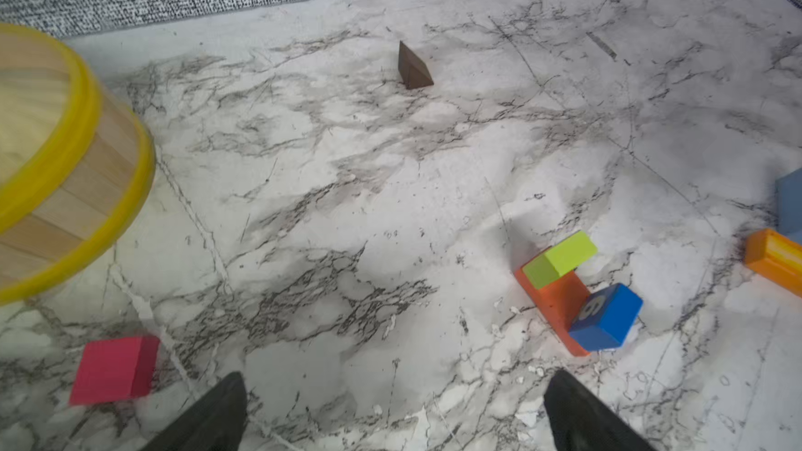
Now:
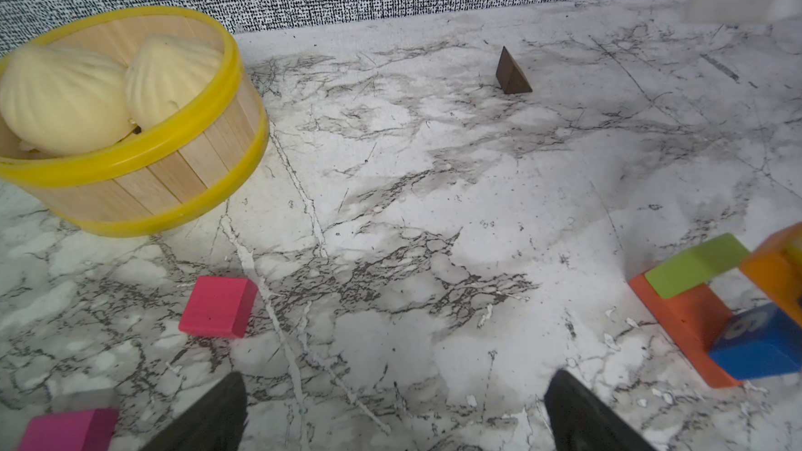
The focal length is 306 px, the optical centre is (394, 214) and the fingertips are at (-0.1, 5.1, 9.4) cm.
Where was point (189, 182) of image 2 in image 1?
[56, 240]
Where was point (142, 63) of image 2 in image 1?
out of view
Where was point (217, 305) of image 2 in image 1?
[111, 369]
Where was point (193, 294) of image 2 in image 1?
[82, 362]
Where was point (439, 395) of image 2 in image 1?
[348, 411]
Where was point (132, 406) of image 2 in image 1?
out of view
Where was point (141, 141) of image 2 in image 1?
out of view
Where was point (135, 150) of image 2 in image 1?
out of view
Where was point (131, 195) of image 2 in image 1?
out of view
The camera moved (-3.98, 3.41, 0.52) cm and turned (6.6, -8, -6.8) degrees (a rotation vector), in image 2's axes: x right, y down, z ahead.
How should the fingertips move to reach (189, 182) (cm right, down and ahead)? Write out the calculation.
Same point in image 1: (56, 240)
Lens distortion: small
Without the rotation = (56, 240) rotated by (-6.6, 8, 6.8) degrees = (134, 237)
Shift in x = 134 - 189 = -55 px
Pixels from centre = 134 - 394 = -260 px
Depth = (focal length * move right - pixels from centre * move ahead) / shift = (306 * (-3.98) - (-260) * 0.52) / (-55) = (-1217.88 - (-135.2)) / (-55) = -1082.68 / (-55) = 19.7 cm
Right of the camera = (x - centre x) * depth / focal length = (189 - 394) * 19.7 / 306 = -13.2 cm
Down from the camera = (y - centre y) * depth / focal length = (182 - 214) * 19.7 / 306 = -2.1 cm
From the fingertips = (right, down, depth) - fingertips = (-13.2, -2.1, 19.7) - (-0.1, 5.1, 9.4) = (-13.1, -7.2, 10.3) cm
Would the fingertips close on that exact spot? no
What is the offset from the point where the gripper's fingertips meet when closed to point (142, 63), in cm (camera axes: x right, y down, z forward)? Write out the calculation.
Same point in image 1: out of view, so can't triangulate
Depth by eye ~ 19.5 cm
Right of the camera ~ -16.2 cm
Down from the camera ~ -9.1 cm
From the fingertips = (right, down, depth) - fingertips = (-16.2, -9.1, 19.5) - (-0.1, 5.1, 9.4) = (-16.1, -14.2, 10.1) cm
Would the fingertips close on that exact spot? no
